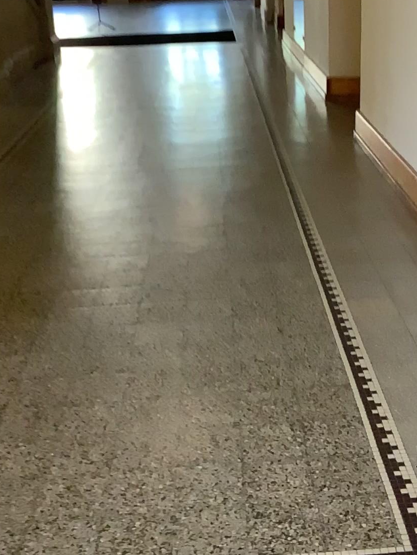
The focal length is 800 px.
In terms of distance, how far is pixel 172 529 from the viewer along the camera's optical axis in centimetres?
223

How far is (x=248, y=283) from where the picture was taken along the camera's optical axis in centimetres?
375

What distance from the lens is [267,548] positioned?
2.14 metres

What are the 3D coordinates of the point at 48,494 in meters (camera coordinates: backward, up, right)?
(-2.41, -0.63, -0.46)

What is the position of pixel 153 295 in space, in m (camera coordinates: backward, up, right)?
(-3.70, -0.08, -0.25)

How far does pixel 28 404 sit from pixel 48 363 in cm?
30

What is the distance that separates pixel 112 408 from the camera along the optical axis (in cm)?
283

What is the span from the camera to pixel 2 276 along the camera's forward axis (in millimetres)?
4023

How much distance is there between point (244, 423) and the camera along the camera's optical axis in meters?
2.69

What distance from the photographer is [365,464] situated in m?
2.42

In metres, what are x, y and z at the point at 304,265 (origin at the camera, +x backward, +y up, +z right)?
(-3.90, 0.06, 0.47)

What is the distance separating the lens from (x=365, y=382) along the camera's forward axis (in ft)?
9.39

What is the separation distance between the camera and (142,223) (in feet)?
15.1
